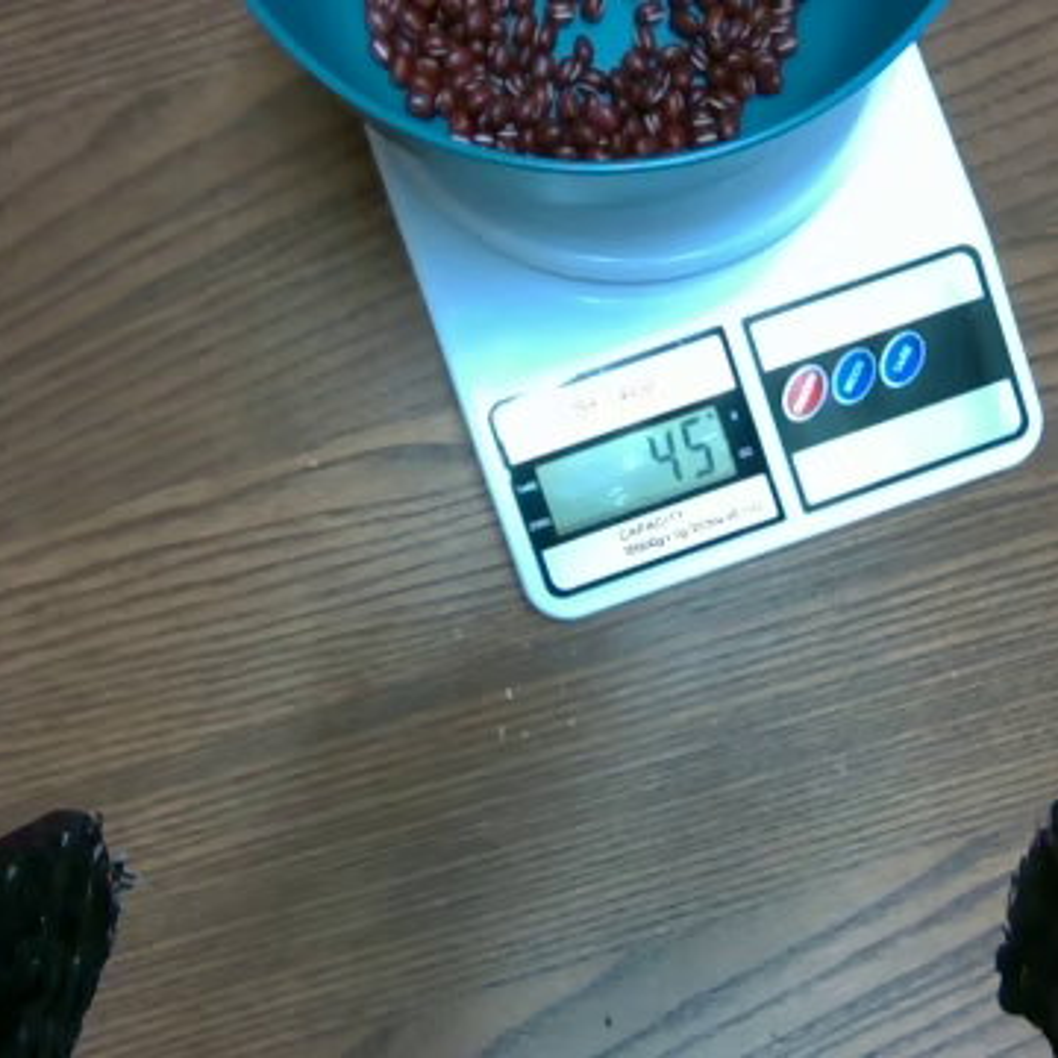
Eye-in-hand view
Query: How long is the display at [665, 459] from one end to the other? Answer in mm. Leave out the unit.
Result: 50
